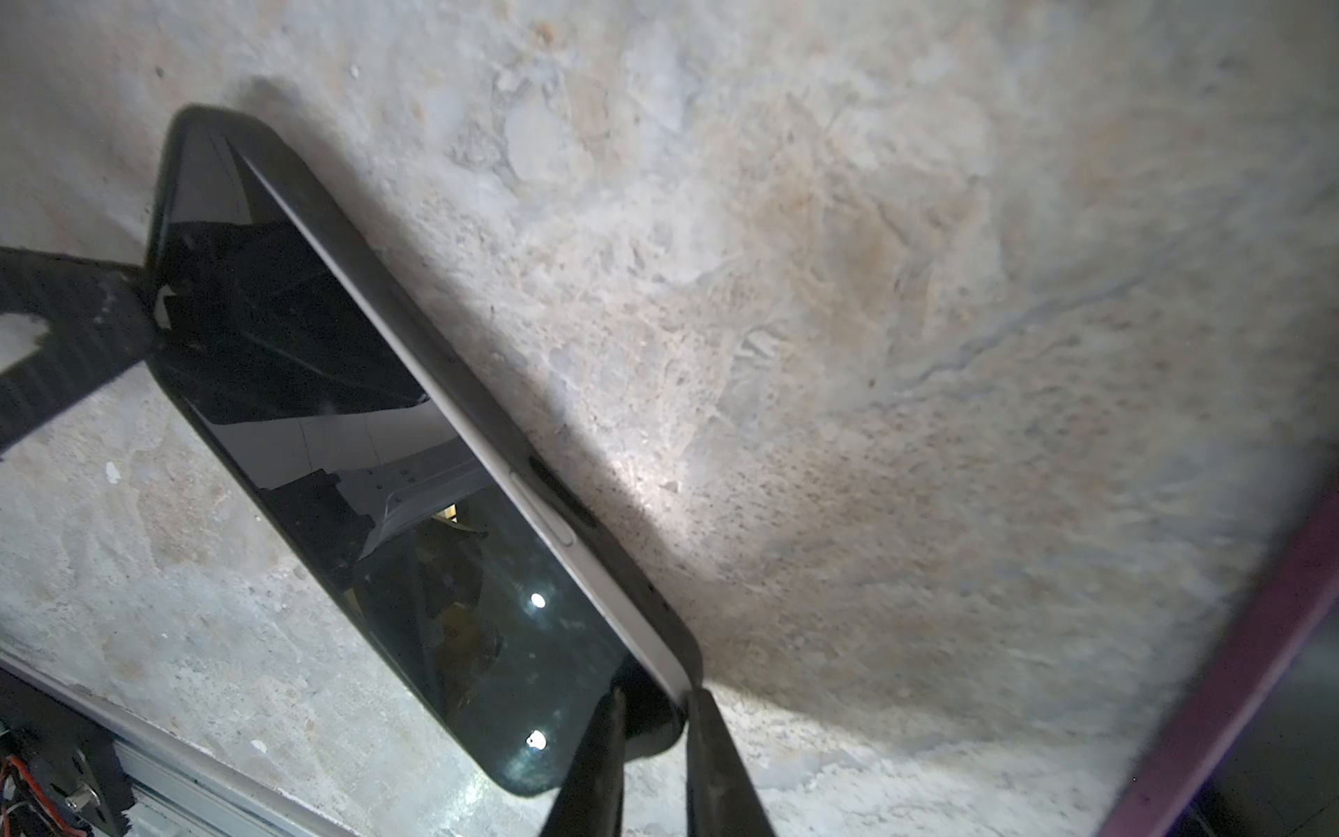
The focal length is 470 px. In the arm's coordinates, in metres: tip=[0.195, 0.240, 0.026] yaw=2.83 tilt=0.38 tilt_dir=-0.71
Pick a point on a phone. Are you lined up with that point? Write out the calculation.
Phone: at (481, 577)
Going straight down, the gripper lands at: (645, 707)
Error right in the image ≈ -0.038 m
Error up in the image ≈ 0.020 m
Image right, in the arm's axes = (cos(yaw), sin(yaw)) = (cos(2.83), sin(2.83)) = (-0.952, 0.307)
Image up, in the arm's axes = (-sin(yaw), cos(yaw)) = (-0.307, -0.952)
Move = error right * image right + error up * image up = -0.038 * (-0.952, 0.307) + 0.020 * (-0.307, -0.952) = (0.030, -0.031) m
New position = tip + move = (0.195, 0.240) + (0.030, -0.031) = (0.225, 0.209) m
Distance to move = sqrt(0.030^2 + (-0.031)^2) = 0.043 m
Lined up (within 0.02 m)? 0.043 >= 0.02, so no
